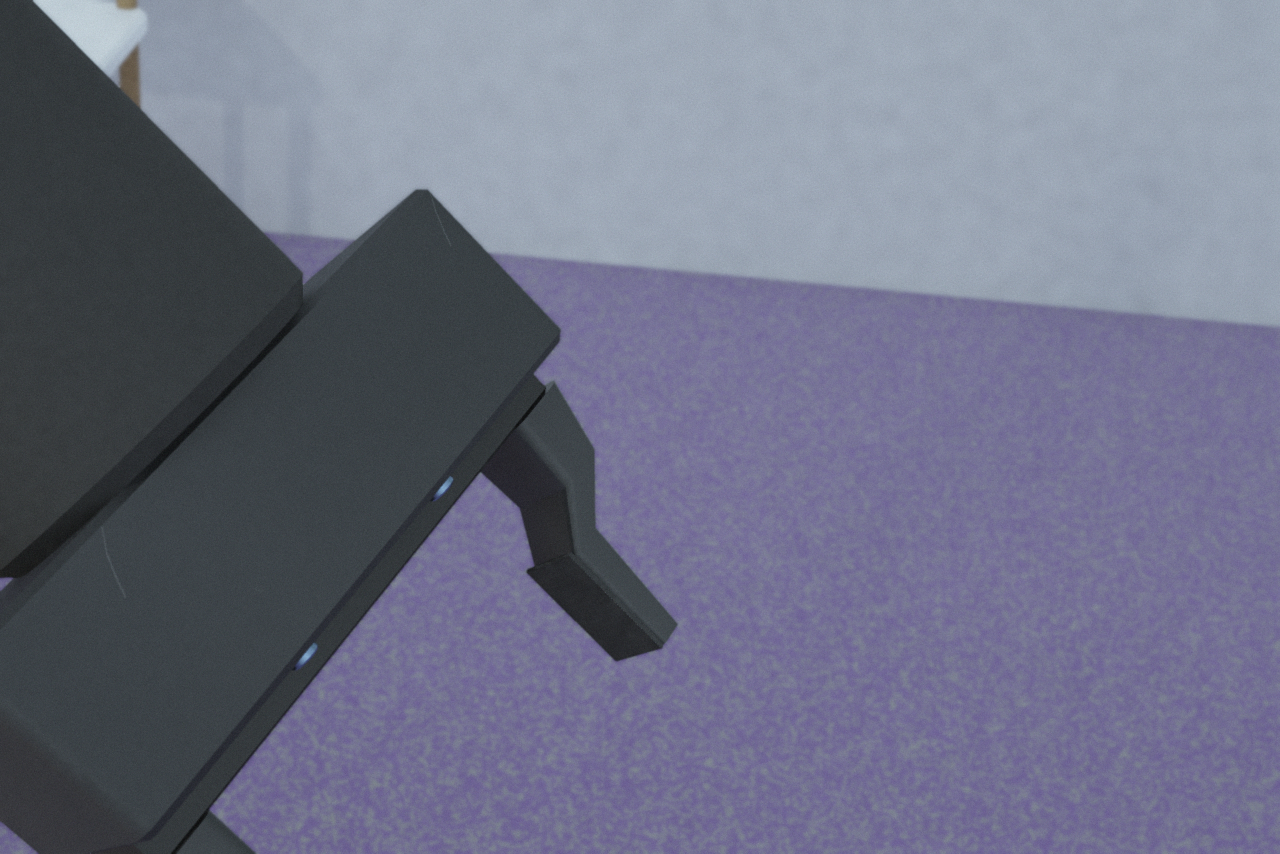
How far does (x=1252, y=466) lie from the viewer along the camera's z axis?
2.423m

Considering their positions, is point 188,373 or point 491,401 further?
point 491,401

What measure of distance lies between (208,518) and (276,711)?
3.1 cm

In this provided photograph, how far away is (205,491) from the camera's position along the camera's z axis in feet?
0.725

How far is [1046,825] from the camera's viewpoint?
5.541 ft

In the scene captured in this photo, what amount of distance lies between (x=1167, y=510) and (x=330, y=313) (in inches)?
86.17

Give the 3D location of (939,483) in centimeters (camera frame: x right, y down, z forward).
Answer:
(41.3, 7.8, 227.5)

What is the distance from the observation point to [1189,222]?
9.147ft

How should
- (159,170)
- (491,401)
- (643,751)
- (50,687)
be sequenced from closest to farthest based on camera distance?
(50,687) → (159,170) → (491,401) → (643,751)

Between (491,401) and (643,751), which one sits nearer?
(491,401)

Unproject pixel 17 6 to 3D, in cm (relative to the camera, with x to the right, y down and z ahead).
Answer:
(-8.4, -5.7, 22.2)

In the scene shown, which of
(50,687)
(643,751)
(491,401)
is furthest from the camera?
(643,751)

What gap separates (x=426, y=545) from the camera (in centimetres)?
200.1

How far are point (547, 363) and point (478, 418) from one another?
220.9cm

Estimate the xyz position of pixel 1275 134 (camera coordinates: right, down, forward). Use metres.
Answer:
(1.046, -0.481, 2.715)

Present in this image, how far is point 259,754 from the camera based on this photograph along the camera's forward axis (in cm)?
164.7

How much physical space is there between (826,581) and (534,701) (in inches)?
17.53

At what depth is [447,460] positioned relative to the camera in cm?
24.3

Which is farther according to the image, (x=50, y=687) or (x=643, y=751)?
(x=643, y=751)

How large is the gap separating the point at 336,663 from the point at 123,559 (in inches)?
63.50

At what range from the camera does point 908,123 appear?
268.8 centimetres

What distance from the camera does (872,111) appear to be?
2676 mm

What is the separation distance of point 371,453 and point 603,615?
0.192ft
